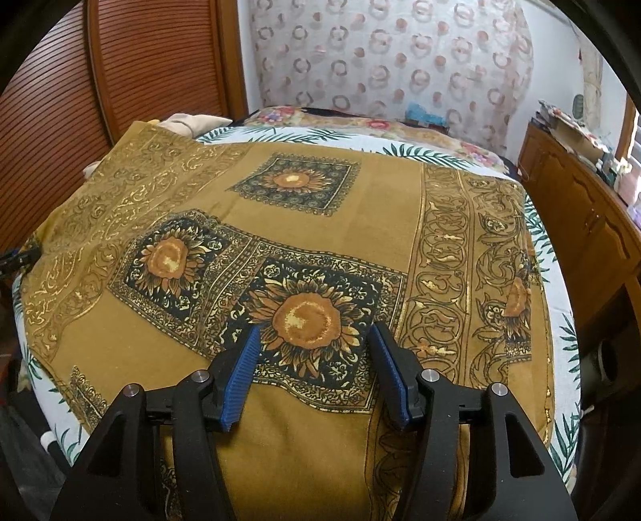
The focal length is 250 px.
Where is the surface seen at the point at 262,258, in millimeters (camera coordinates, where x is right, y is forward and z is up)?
(-32, 153, 4)

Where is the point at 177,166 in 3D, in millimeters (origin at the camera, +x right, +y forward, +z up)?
(-184, 278, 134)

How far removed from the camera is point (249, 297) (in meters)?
0.134

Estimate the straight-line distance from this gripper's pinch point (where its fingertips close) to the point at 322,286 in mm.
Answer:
27

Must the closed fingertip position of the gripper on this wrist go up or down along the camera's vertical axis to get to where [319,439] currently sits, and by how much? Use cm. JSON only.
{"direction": "down", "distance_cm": 3.5}

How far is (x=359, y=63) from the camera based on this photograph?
140.4 cm

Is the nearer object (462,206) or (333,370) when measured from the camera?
(333,370)

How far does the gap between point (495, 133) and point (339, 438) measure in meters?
2.168

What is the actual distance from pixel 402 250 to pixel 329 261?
5.1 cm

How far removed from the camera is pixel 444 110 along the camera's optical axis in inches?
55.80

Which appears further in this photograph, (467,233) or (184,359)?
(467,233)

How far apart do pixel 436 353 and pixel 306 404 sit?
2.73 inches

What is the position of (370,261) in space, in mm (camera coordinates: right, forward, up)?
(36, 153, 3)

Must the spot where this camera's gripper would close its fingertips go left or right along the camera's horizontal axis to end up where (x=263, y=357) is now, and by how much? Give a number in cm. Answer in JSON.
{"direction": "left", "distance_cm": 2.5}

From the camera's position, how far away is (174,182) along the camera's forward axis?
246 millimetres

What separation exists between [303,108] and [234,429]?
1523 mm

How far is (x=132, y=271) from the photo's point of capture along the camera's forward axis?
0.143 m

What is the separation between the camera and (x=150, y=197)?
22.5 centimetres

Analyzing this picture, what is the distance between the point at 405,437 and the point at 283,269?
0.371 ft

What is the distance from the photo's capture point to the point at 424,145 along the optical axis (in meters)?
0.981

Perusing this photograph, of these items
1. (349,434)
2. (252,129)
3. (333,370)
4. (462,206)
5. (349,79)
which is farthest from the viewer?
(349,79)

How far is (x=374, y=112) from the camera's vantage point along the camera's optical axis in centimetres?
166.4

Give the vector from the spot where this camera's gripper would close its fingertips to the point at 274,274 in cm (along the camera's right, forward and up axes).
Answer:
(-2.4, 1.6, 3.1)

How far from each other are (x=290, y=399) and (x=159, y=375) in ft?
0.225

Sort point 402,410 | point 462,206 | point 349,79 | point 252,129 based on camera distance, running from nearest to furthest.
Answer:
point 402,410 → point 462,206 → point 252,129 → point 349,79

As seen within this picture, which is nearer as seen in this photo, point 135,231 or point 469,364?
point 469,364

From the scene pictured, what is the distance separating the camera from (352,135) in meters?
0.315
